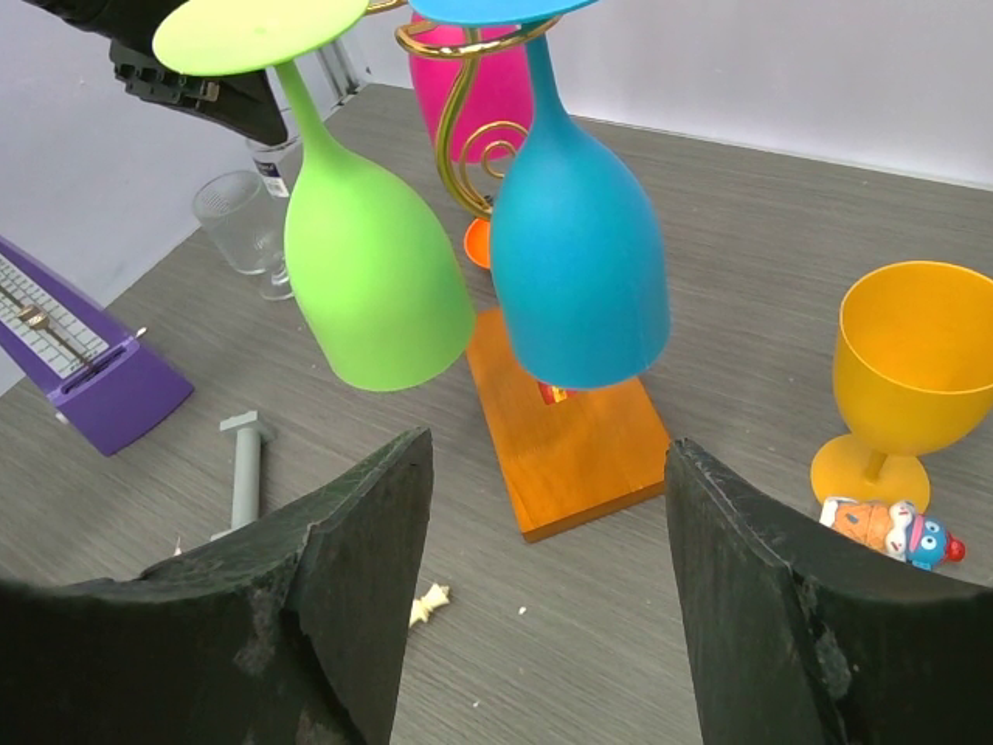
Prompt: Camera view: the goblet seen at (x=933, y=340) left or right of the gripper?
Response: right

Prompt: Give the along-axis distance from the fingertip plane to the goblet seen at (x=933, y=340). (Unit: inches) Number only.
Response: 6.6

